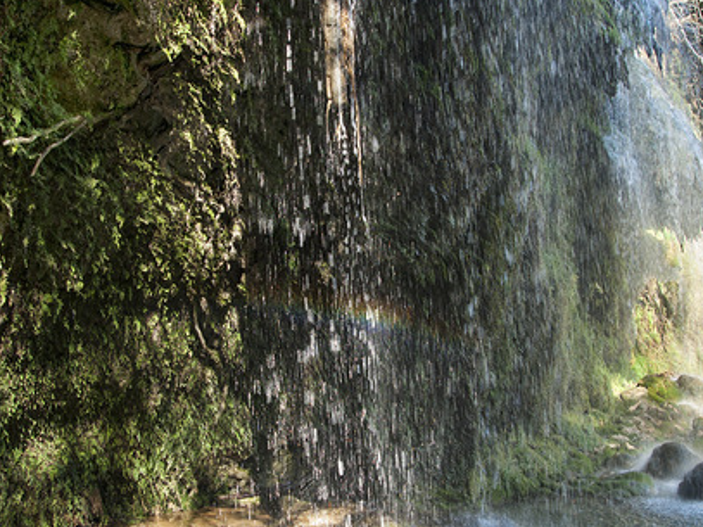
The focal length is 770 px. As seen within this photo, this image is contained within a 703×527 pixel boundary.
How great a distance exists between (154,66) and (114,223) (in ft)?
3.77

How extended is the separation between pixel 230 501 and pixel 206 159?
278 cm

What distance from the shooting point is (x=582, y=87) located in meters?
9.02

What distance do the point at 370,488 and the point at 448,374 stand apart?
121 centimetres

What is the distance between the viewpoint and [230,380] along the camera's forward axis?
6.35 meters

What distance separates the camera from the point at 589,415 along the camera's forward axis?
9.62m

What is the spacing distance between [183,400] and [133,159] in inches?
77.2

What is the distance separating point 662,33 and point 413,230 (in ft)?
28.1

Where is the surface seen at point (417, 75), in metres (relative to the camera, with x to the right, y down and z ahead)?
(0.52, -1.49, 6.20)

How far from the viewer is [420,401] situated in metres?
6.70

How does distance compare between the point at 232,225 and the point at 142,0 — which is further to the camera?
the point at 232,225

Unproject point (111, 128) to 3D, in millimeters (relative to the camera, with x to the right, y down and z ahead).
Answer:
(-1595, -889, 5090)

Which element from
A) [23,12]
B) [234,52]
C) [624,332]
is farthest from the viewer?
[624,332]

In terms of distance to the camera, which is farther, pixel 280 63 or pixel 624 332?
pixel 624 332

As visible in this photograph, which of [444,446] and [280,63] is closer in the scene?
[280,63]

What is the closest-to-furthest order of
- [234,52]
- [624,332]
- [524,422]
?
[234,52] → [524,422] → [624,332]

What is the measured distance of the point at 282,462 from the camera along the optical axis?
6580mm

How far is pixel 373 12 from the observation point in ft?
18.9

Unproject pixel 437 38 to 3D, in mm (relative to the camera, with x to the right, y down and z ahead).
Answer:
(694, -1814, 6353)

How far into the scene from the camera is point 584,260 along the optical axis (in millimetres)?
10306

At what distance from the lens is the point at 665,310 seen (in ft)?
45.6

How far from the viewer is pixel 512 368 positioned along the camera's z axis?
7.71 meters

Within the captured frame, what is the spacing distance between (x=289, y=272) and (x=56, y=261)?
1.81 metres
